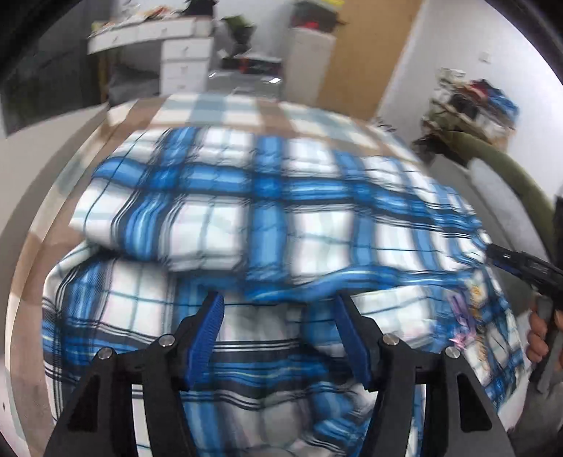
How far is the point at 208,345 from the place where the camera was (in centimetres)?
8.3

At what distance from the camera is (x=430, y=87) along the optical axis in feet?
4.034

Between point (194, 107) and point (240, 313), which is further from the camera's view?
point (194, 107)

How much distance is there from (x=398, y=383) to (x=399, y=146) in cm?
54.7

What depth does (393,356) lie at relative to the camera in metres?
0.061

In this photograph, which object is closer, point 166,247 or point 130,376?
point 130,376

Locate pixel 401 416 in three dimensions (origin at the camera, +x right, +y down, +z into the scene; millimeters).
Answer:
(32, 48, 37)

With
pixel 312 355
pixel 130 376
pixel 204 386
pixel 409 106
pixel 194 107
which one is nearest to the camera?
pixel 130 376

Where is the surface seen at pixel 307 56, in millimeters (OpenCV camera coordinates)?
(166, -1083, 1103)

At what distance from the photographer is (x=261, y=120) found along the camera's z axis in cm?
33.2

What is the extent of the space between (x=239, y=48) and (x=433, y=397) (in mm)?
1809

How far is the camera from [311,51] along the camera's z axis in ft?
3.536

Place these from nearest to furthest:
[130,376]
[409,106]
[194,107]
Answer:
[130,376]
[194,107]
[409,106]

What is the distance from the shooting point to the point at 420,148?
1.273 metres

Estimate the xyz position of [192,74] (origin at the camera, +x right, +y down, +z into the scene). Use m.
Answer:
(-0.557, -0.987, 1.103)

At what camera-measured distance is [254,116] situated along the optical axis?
0.338 meters

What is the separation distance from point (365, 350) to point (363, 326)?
1.5cm

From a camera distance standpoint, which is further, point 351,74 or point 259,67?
point 351,74

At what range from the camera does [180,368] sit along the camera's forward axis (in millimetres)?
60

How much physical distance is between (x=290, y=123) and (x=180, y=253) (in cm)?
31.4

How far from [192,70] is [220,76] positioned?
0.285 metres

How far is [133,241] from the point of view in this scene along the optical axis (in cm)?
11.2

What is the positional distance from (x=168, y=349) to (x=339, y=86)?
2.115 m
